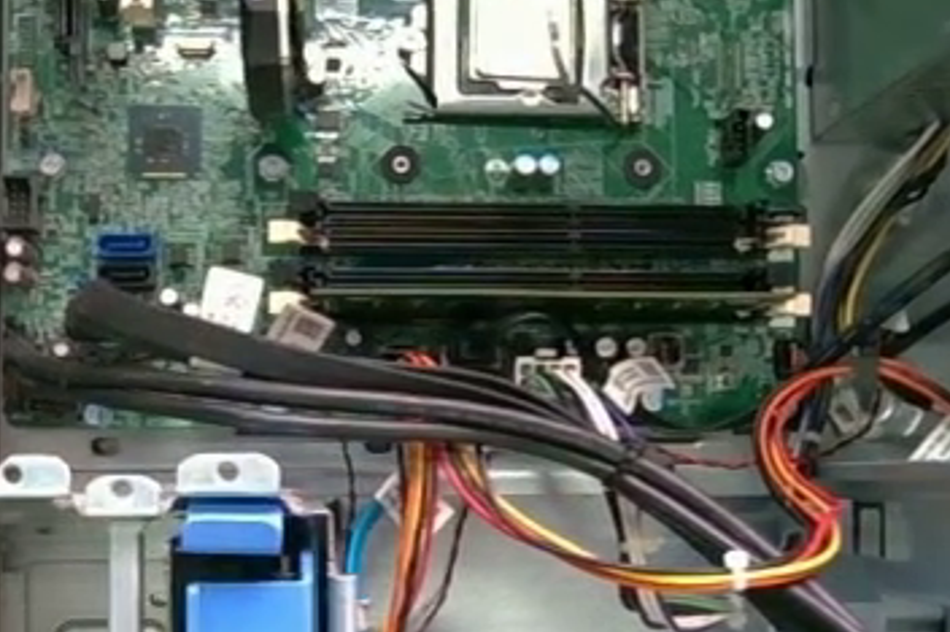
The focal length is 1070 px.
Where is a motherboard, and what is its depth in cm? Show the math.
Pixel: (379, 76)
Endpoints: (4, 109), (794, 109)
Size in pixels = 794 − 4 = 790 px
Actual size ≈ 24.3 cm
Depth = focal length × actual size ÷ size in pixels = 1070 × 24.3 ÷ 790 = 32.9 cm
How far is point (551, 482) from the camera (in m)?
0.342
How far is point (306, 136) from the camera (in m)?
0.325
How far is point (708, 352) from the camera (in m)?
0.331
